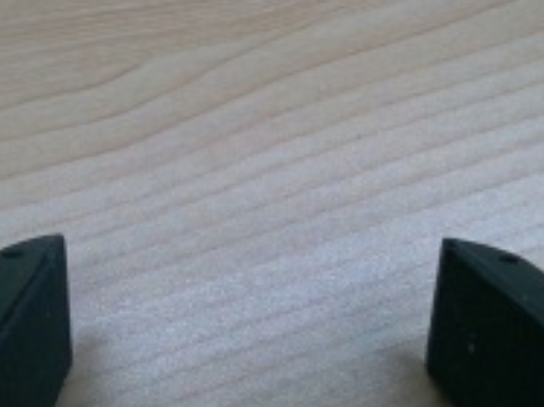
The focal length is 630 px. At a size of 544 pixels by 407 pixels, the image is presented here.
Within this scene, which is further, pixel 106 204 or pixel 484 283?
pixel 106 204

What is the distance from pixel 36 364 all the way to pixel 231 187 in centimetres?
6.4

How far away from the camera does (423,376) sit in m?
0.113

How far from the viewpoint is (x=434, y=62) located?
15.4 centimetres

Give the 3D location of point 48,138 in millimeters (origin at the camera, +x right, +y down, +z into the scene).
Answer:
(-48, -14, 132)

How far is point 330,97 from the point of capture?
145 mm

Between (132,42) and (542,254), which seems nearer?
(542,254)

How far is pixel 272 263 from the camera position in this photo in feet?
0.400

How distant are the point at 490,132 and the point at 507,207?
1.9 centimetres

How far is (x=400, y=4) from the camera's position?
16.4 centimetres

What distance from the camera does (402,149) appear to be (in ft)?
0.457

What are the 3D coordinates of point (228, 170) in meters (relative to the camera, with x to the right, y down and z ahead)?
(-0.010, -0.007, 0.132)

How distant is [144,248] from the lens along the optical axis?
0.396ft

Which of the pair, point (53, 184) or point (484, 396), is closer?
point (484, 396)

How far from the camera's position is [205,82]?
0.474 feet

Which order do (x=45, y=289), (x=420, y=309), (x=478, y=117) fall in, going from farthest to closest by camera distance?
(x=478, y=117)
(x=420, y=309)
(x=45, y=289)

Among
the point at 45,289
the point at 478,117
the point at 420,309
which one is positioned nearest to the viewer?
the point at 45,289

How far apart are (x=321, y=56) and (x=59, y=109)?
0.061m

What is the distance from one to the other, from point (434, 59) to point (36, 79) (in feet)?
0.301

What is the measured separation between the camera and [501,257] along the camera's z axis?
0.303 ft

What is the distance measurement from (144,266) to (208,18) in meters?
0.068

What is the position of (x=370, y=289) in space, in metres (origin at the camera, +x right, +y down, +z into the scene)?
(0.018, 0.016, 0.121)

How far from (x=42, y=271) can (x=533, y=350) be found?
6.1 cm
